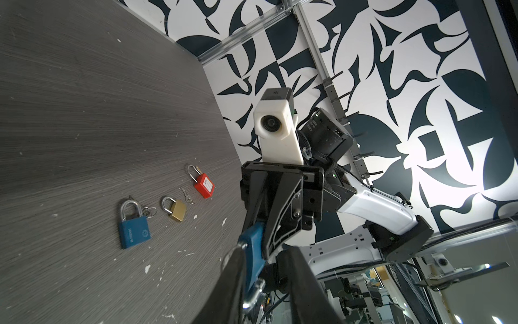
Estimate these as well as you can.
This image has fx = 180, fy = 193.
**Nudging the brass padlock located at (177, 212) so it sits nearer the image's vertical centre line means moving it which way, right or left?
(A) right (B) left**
(A)

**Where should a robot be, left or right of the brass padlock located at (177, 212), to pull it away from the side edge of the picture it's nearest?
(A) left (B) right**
(B)

